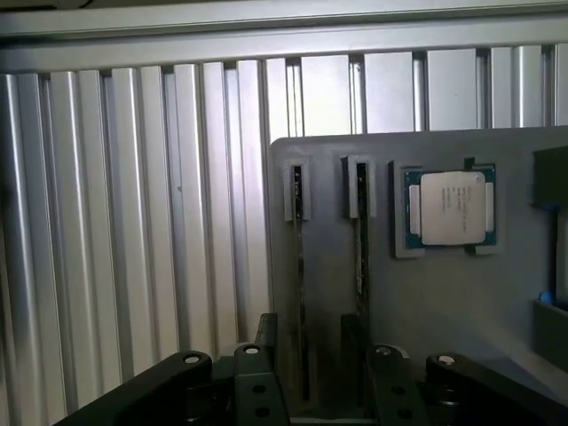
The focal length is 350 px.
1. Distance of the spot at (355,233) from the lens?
~21.5 centimeters
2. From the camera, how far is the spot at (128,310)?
~23.3 centimeters
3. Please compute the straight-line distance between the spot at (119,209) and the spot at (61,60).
~10.3 centimeters
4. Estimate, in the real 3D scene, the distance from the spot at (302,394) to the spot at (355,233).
~9.9 centimeters
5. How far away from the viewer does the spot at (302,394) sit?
~20.2 centimeters
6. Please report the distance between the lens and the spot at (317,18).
~21.8 centimeters
